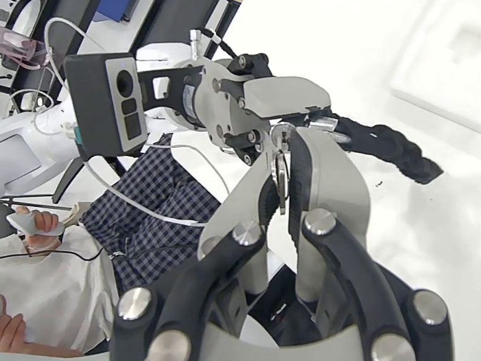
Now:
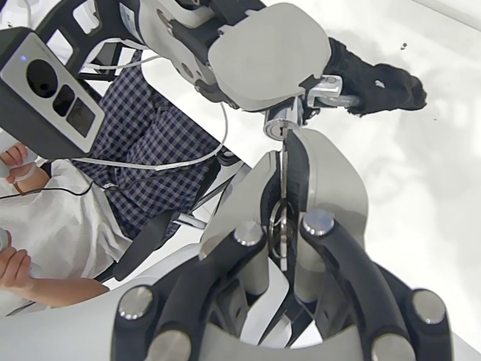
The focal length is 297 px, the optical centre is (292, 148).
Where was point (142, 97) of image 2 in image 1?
[164, 171]
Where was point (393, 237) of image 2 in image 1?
hidden
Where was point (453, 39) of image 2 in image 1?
[441, 132]
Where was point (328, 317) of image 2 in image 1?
on the gripper
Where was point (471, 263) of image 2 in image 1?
[476, 347]
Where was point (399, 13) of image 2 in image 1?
[395, 110]
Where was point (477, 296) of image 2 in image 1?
out of view
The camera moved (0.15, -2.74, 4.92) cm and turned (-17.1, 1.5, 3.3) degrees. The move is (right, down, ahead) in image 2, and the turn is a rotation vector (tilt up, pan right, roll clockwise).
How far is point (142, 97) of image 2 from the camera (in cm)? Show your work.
Same point in image 1: (164, 171)
Lens distortion: small
With the camera's turn undone = (164, 171) rotated by (17.1, -1.5, -3.3) degrees = (151, 89)
Shift in x = 151 - 142 = 9 px, too small to triangulate
Depth by eye: about 75.8 cm
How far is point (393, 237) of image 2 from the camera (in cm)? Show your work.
Same point in image 1: hidden, so can't triangulate
Depth by eye: about 43.8 cm
